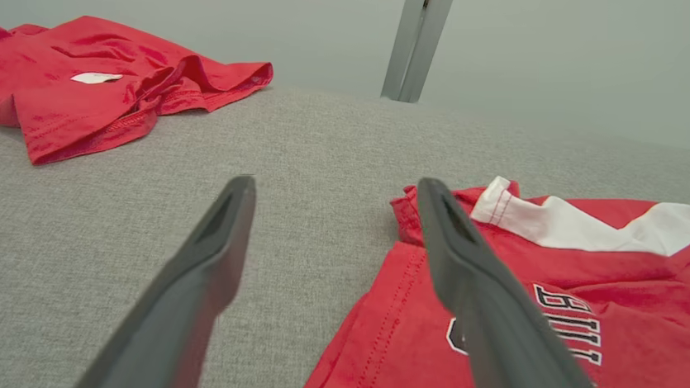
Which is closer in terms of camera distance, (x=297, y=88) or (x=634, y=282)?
(x=634, y=282)

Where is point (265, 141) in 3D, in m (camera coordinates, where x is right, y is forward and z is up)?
(-0.063, 0.312, 0.042)

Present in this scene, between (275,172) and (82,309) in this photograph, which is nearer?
(82,309)

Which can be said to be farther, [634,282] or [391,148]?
[391,148]

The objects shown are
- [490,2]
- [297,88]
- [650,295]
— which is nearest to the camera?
[650,295]

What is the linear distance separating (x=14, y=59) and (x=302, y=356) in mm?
331

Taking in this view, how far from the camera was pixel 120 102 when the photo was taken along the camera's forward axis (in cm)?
28.3

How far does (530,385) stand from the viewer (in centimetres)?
6.1

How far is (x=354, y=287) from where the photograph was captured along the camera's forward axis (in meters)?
0.221

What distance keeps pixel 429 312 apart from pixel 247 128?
20.6cm

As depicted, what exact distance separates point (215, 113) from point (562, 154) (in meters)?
0.332

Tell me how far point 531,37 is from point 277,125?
56.8 cm

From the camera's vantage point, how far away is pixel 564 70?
737 millimetres

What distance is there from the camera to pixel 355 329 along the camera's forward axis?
18.8cm

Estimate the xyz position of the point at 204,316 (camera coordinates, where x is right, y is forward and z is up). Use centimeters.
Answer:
(-2.5, 7.3, -2.2)

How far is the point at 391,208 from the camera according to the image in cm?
27.6

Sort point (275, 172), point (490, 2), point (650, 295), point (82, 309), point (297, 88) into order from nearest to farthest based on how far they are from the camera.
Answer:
point (82, 309) → point (650, 295) → point (275, 172) → point (297, 88) → point (490, 2)

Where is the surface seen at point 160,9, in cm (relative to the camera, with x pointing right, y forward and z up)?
(-30.7, 63.2, 30.8)

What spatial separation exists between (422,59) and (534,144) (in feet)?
1.185

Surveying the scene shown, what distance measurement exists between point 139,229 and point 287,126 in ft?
0.508

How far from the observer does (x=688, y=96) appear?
0.781 metres

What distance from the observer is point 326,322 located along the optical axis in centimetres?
20.3

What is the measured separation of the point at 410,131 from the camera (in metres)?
0.376
